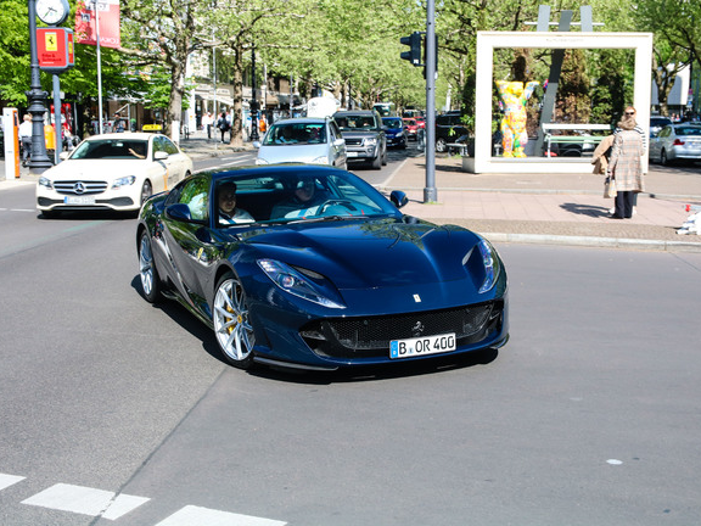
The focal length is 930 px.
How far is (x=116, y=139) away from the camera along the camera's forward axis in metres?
17.4

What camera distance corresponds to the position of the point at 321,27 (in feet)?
172

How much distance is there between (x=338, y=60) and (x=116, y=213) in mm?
48631

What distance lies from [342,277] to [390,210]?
66.5 inches

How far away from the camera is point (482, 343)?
19.5 ft

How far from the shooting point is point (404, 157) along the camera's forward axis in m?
41.2

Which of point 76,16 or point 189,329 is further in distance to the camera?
point 76,16

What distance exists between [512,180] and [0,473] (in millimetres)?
21837

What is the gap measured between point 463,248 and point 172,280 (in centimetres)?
273

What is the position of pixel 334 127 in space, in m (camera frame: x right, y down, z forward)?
(-0.42, -3.47, 23.73)

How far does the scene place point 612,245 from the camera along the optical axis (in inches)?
508

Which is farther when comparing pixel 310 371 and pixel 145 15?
pixel 145 15

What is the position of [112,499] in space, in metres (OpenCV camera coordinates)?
(-1.03, 1.03, 4.03)

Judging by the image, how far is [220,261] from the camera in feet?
20.9

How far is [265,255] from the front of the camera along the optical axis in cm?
600

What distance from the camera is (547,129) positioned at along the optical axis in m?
29.1

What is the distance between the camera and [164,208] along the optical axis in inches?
313

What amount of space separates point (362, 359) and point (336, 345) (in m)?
0.18

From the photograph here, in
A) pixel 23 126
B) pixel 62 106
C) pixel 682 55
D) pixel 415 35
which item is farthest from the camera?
pixel 682 55

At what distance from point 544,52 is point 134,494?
3749 cm

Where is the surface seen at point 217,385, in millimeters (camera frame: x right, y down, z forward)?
(-845, 775, 5884)

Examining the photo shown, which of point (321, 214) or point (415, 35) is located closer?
point (321, 214)

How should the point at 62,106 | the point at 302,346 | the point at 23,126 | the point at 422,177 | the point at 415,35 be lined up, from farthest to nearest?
the point at 62,106, the point at 23,126, the point at 422,177, the point at 415,35, the point at 302,346
